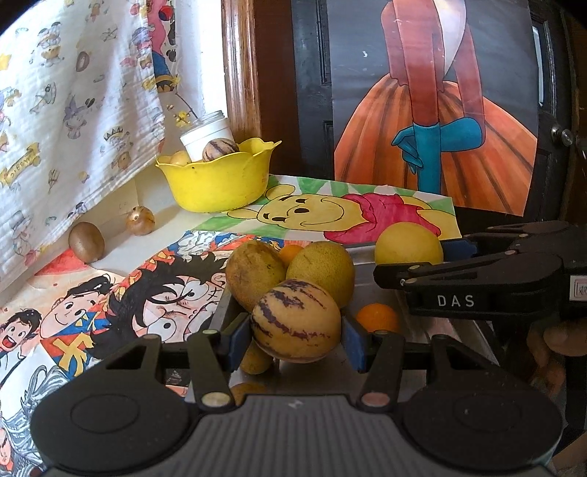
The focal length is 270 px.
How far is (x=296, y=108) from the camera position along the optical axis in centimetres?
66.3

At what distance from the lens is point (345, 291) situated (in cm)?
19.4

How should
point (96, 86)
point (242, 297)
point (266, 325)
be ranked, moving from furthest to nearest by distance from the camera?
point (96, 86) → point (242, 297) → point (266, 325)

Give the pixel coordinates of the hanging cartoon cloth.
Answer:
(73, 109)

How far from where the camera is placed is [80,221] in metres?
0.31

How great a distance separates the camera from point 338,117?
0.65m

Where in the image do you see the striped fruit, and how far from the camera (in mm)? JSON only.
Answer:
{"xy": [297, 321], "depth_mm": 133}

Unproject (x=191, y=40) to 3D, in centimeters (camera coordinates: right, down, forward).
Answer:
(-22.6, -46.3, 42.2)

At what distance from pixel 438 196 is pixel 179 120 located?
48.0cm

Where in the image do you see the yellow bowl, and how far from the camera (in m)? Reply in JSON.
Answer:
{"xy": [217, 183], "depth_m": 0.371}

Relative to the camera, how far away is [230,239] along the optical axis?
335 millimetres

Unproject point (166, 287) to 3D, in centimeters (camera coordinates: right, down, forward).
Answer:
(-13.3, 3.4, 25.7)

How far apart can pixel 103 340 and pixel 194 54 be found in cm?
57.7

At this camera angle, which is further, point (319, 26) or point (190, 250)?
point (319, 26)

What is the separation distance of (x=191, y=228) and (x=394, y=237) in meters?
0.30

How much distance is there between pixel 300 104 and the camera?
2.161 feet

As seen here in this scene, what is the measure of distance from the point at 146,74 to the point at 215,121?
0.559 feet

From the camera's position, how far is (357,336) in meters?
0.11

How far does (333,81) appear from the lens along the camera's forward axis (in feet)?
1.96

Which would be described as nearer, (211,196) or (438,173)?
(211,196)
